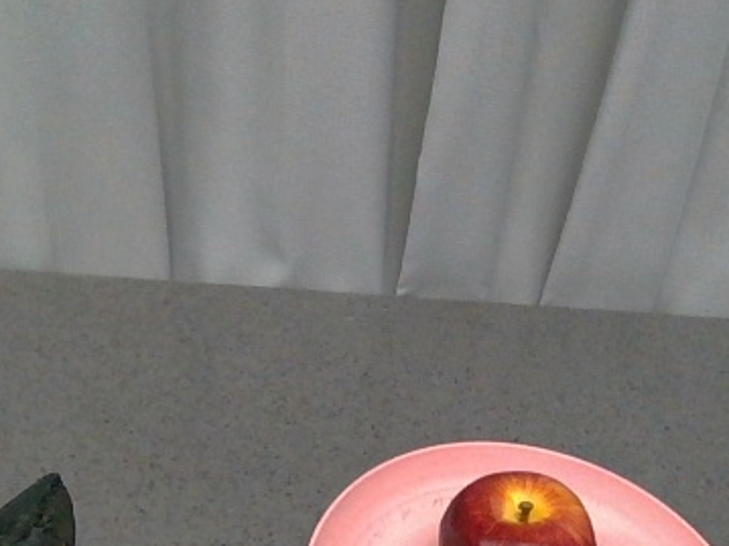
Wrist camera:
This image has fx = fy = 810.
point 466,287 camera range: 722 mm
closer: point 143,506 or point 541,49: point 143,506
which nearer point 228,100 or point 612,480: point 612,480
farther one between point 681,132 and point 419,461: point 681,132
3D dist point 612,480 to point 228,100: 399 mm
